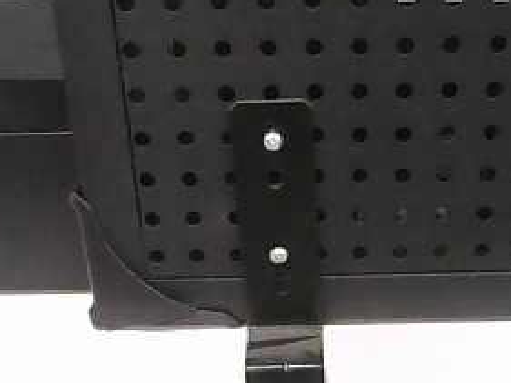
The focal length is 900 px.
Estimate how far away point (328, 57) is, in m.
0.318
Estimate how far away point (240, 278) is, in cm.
36.0
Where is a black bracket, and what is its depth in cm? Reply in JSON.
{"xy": [270, 129], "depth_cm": 32.8}
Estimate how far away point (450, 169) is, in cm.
34.0
